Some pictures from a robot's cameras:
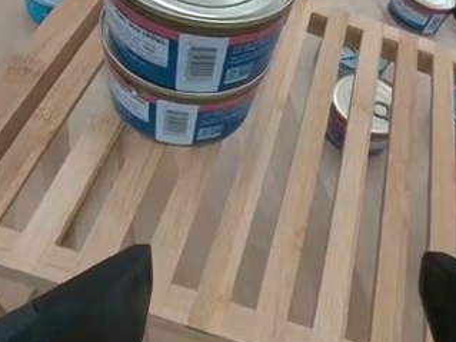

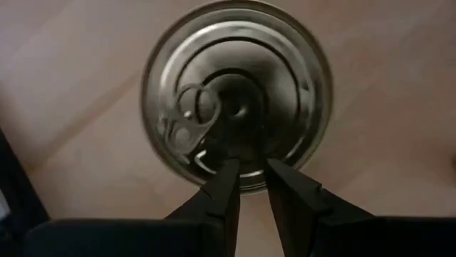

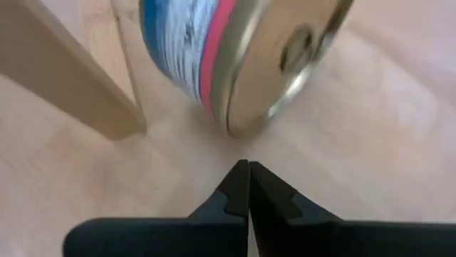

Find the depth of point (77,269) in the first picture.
I'd estimate 20.0 centimeters.
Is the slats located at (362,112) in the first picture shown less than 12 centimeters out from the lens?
no
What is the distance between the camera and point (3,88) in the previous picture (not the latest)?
Somewhere near 19.0 centimeters.
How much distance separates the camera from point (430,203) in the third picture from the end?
Estimated at 25.6 centimeters.
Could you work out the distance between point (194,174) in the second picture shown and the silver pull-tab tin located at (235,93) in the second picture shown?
Straight line: 6.2 centimeters.
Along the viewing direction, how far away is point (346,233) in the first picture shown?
23.4 centimeters from the camera.
